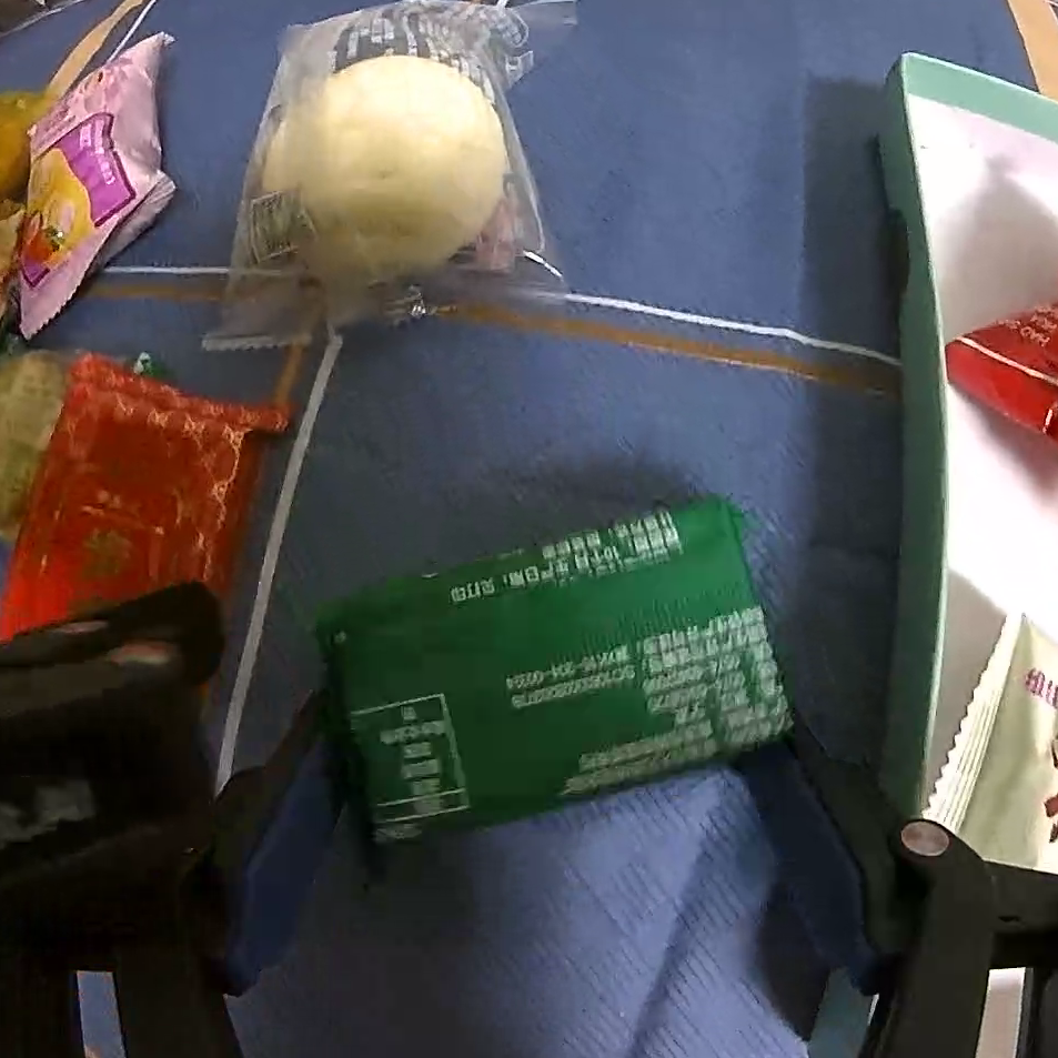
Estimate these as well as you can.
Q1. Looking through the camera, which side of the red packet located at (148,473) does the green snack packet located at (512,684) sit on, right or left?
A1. Right.

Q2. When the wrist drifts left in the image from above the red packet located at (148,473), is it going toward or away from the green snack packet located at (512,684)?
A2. Away from.

